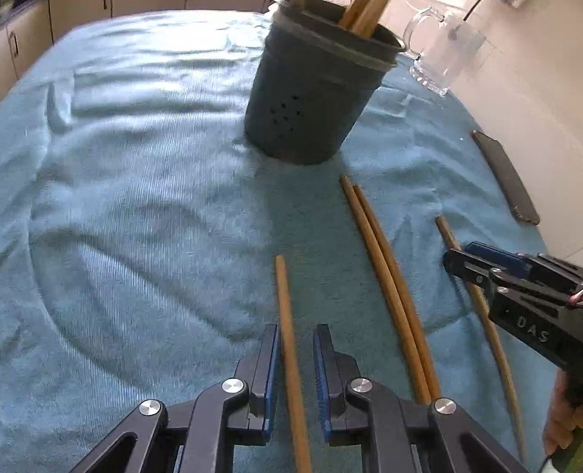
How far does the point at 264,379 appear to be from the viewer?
0.077m

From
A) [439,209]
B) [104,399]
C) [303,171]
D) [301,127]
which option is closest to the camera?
[104,399]

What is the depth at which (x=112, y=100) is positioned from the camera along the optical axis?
17.3cm

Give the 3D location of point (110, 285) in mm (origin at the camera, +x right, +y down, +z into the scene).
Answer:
(-90, 22, 113)

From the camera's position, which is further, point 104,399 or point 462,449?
point 104,399

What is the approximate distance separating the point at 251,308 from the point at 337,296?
0.047 meters

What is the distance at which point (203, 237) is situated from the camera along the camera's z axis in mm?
140

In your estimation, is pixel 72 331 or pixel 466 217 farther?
pixel 466 217

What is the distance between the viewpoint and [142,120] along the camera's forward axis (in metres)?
0.169

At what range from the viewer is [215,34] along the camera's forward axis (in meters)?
0.273

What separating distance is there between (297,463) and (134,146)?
20.8 cm

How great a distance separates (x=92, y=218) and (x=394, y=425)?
6.60 inches

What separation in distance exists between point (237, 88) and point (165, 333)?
20.5 centimetres

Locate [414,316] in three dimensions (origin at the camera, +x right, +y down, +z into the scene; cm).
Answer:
(7.3, 4.6, 14.5)

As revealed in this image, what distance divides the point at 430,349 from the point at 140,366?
0.531ft

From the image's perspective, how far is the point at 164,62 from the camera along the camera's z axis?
0.709ft

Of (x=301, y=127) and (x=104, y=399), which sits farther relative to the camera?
(x=301, y=127)

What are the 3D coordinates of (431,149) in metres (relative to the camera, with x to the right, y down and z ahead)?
(0.149, -0.098, 0.258)

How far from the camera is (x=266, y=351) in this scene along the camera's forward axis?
0.309 ft

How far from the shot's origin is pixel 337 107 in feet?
0.472

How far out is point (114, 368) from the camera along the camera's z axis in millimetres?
95

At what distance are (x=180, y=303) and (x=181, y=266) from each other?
0.063 ft

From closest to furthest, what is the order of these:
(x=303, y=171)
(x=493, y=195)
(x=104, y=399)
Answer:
1. (x=104, y=399)
2. (x=303, y=171)
3. (x=493, y=195)
